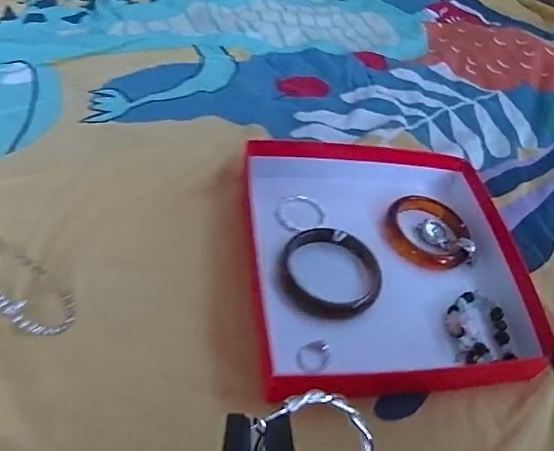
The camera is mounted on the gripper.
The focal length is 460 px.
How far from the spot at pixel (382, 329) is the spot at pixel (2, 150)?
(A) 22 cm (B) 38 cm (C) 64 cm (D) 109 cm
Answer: B
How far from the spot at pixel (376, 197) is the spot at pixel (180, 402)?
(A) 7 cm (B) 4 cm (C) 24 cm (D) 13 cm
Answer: C
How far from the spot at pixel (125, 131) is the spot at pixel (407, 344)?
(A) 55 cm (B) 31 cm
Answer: B
